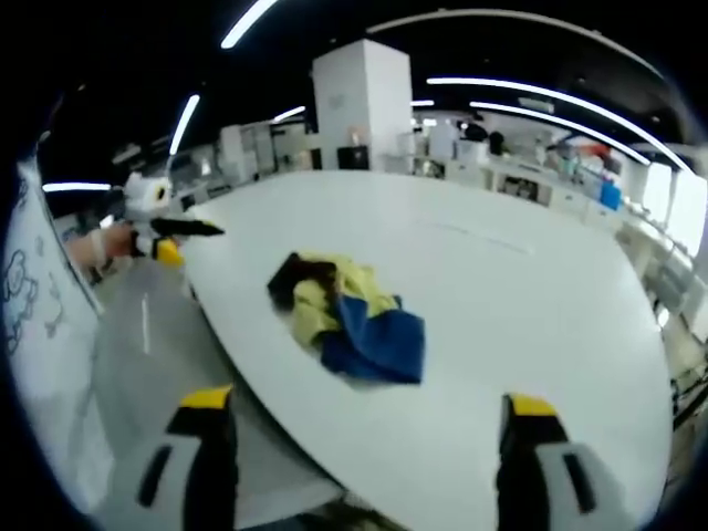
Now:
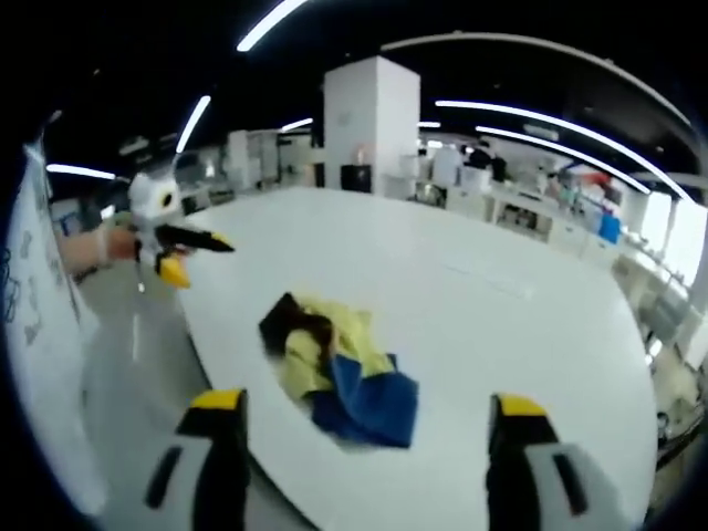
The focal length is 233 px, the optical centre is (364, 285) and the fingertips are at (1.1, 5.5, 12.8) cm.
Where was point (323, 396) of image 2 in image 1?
[331, 336]
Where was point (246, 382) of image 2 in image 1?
[256, 339]
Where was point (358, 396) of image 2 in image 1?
[366, 332]
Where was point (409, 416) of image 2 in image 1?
[417, 351]
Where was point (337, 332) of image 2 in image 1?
[343, 277]
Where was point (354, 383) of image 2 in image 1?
[361, 321]
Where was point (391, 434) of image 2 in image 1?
[400, 368]
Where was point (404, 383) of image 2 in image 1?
[410, 320]
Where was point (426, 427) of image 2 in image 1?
[434, 366]
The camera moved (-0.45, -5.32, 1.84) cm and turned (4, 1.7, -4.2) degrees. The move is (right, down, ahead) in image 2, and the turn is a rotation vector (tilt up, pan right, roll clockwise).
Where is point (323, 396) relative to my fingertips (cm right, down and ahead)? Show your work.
Same point in image 1: (331, 336)
Lens distortion: too large to triangulate
Estimated depth ≈ 25.0 cm
Right of the camera ≈ -4.8 cm
Down from the camera ≈ 13.1 cm
From the fingertips = (right, down, depth) - fingertips = (-4.8, 13.1, 25.0) - (1.1, 5.5, 12.8) = (-5.9, 7.6, 12.2) cm
Between the fingers? no
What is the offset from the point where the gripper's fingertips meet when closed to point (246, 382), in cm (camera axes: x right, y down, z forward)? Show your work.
Same point in image 1: (256, 339)
Lens distortion: too large to triangulate
Estimated depth ≈ 27.8 cm
Right of the camera ≈ -16.7 cm
Down from the camera ≈ 13.6 cm
From the fingertips = (right, down, depth) - fingertips = (-16.7, 13.6, 27.8) - (1.1, 5.5, 12.8) = (-17.8, 8.1, 15.0) cm
Between the fingers? no
